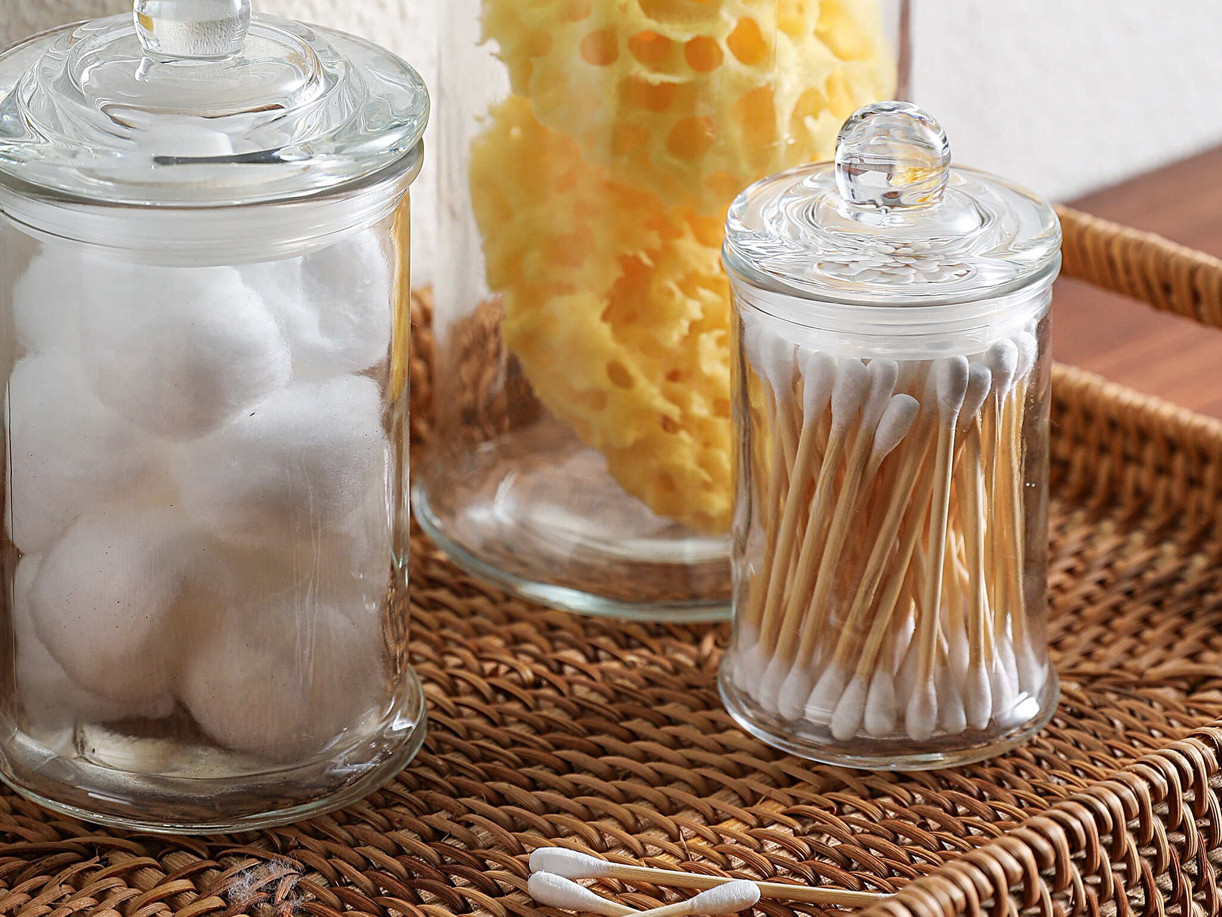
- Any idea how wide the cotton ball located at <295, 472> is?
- 0.038 m
